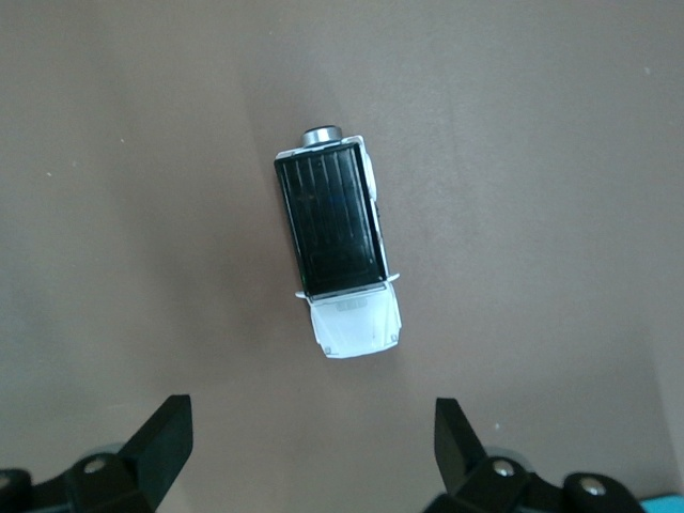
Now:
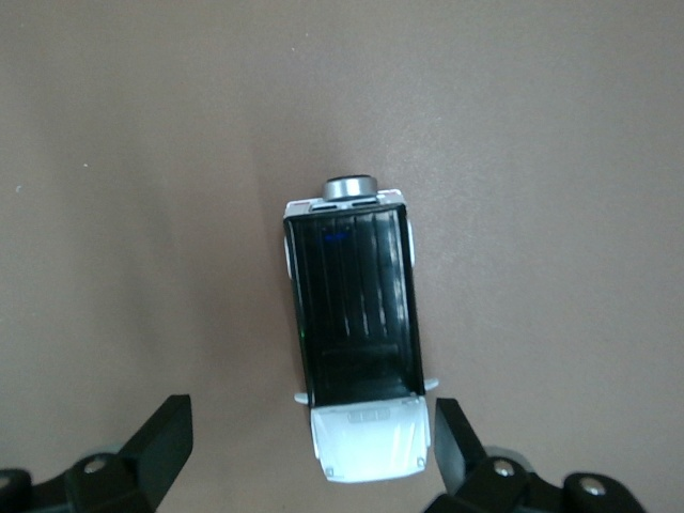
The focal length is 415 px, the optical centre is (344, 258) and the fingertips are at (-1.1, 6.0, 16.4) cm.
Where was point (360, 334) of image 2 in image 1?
[335, 239]
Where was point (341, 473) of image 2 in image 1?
[336, 351]
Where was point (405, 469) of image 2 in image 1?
[383, 344]
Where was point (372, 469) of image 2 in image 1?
[359, 346]
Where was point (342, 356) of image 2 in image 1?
[325, 256]
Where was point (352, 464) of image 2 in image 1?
[343, 342]
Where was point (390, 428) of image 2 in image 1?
[368, 312]
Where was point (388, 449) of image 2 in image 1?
[368, 328]
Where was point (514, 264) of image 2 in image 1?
[458, 185]
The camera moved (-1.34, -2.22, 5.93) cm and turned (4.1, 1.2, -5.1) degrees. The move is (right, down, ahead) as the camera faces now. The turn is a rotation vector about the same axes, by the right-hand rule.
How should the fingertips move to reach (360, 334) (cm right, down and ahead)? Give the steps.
Same point in image 1: (335, 239)
Lens distortion: small
Corrected for the turn = (335, 239) rotated by (-4.1, -1.2, 5.1) degrees = (327, 268)
Disparity in y = 268 − 334 = -66 px
Pixels from centre = 268 − 258 = 10 px
Depth = (focal length × move down − pixels from centre × move ahead) / disparity = (415 × (-2.22) − 10 × 5.93) / (-66) = (-921.3 − 59.3) / (-66) = -980.6 / (-66) = 14.9 cm
Right of the camera = (x − centre x) × depth / focal length = (360 − 344) × 14.9 / 415 = 0.6 cm
Down from the camera = (y − centre y) × depth / focal length = (334 − 258) × 14.9 / 415 = 2.7 cm
Offset = (right, down, depth) − fingertips = (0.6, 2.7, 14.9) − (-1.1, 6.0, 16.4) = (1.7, -3.3, -1.5) cm
Would the fingertips close on that exact spot? no
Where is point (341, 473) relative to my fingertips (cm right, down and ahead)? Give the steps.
Same point in image 1: (336, 351)
Lens distortion: small
Corrected for the turn = (336, 351) rotated by (-4.1, -1.2, 5.1) degrees = (317, 381)
Disparity in y = 381 − 473 = -92 px
Pixels from centre = 381 − 258 = 123 px
Depth = (focal length × move down − pixels from centre × move ahead) / disparity = (415 × (-2.22) − 123 × 5.93) / (-92) = (-921.3 − 729.39) / (-92) = -1650.69 / (-92) = 17.9 cm
Right of the camera = (x − centre x) × depth / focal length = (341 − 344) × 17.9 / 415 = -0.1 cm
Down from the camera = (y − centre y) × depth / focal length = (473 − 258) × 17.9 / 415 = 9.3 cm
Offset = (right, down, depth) − fingertips = (-0.1, 9.3, 17.9) − (-1.1, 6.0, 16.4) = (1.0, 3.3, 1.5) cm
Would the fingertips close on that exact spot? no
